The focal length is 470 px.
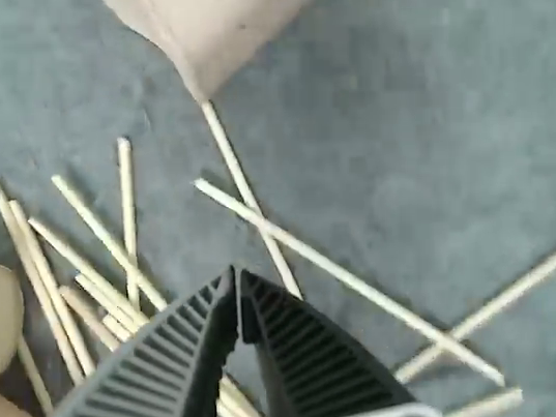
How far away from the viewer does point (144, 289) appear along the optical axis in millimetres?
243

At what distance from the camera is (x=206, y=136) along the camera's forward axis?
0.808 feet

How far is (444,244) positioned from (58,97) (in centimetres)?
21.6

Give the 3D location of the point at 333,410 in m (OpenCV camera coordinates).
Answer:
(0.010, 0.035, 0.081)

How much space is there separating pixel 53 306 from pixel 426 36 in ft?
0.789

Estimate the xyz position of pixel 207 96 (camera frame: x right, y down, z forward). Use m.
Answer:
(-0.036, -0.057, 0.240)

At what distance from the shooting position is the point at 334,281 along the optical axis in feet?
0.799

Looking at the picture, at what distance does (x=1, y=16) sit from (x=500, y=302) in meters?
0.300

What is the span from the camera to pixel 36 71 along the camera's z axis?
0.824 feet

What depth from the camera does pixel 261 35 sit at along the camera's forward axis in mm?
231

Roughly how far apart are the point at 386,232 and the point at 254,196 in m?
0.072

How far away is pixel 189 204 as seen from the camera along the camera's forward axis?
246 mm

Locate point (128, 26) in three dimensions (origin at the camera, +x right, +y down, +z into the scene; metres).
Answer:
(-0.076, -0.092, 0.242)

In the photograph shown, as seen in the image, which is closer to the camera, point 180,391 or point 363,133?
point 180,391

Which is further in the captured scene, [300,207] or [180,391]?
[300,207]

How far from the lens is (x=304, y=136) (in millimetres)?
244

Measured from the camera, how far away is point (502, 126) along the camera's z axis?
23.8 centimetres

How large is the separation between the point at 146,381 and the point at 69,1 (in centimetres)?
22.8

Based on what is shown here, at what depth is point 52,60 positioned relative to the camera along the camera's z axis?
0.250 m

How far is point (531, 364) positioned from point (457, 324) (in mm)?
43

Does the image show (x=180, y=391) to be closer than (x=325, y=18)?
Yes
